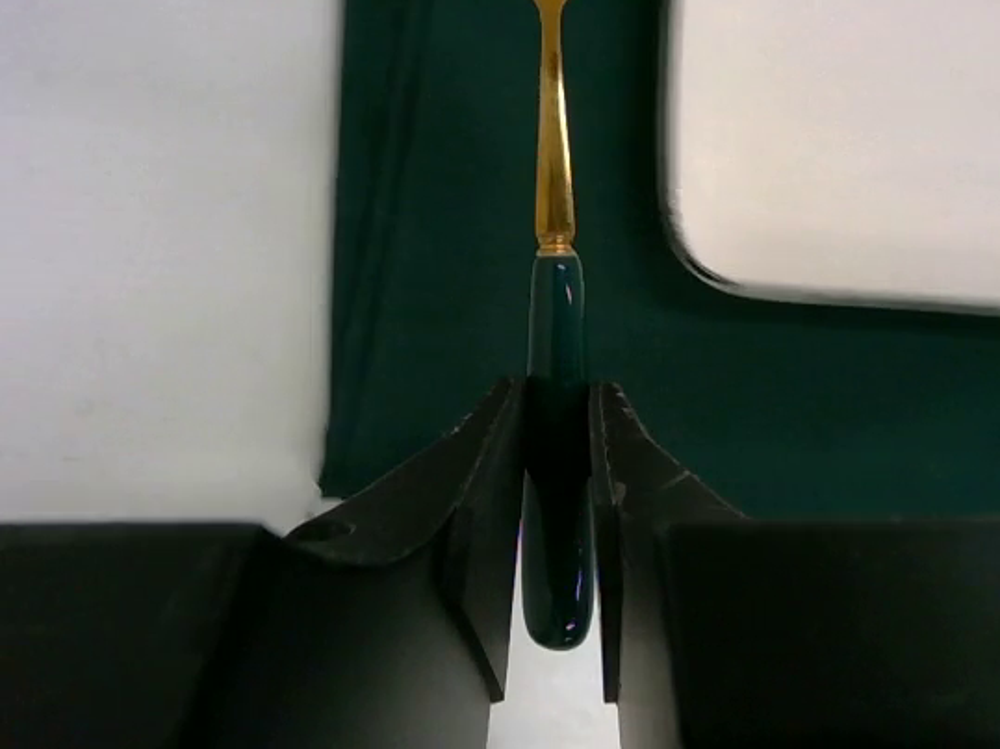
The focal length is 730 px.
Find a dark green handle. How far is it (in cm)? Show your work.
Pixel: (559, 525)
Endpoints: (546, 254), (560, 647)
Span in pixels = √((560 - 546)² + (647 - 254)²) = 393 px
True span ≈ 7.7 cm
Depth = focal length × true span / span in pixels = 730 × 7.7 / 393 = 14.3 cm
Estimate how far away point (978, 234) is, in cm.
25.1
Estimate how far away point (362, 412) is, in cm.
21.9
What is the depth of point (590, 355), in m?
0.23
